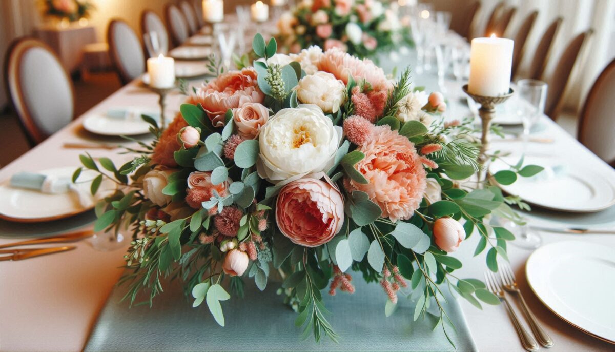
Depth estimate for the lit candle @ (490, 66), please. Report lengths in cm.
103.5 cm
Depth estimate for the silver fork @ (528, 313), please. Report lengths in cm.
89.2 cm
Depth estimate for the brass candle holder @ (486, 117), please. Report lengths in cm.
106.5 cm
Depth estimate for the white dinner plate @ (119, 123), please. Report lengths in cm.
159.4 cm
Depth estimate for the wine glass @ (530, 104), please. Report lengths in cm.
133.6 cm
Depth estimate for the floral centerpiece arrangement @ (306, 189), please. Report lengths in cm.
79.2 cm
